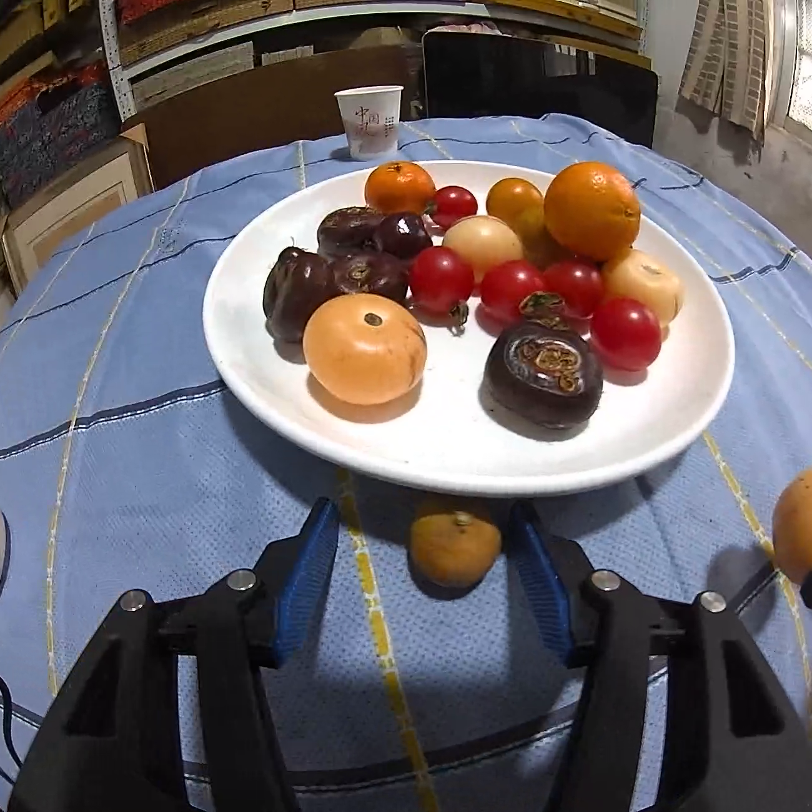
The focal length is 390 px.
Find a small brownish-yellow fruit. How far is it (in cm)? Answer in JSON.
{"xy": [452, 536], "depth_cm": 9.9}
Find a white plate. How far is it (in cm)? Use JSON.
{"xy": [435, 441], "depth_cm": 13.1}
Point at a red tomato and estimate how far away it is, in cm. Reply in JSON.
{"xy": [626, 333], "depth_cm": 13.4}
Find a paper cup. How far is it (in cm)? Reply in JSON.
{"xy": [369, 111], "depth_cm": 29.8}
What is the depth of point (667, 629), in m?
0.060
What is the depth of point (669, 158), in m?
1.126
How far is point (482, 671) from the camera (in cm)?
9.5
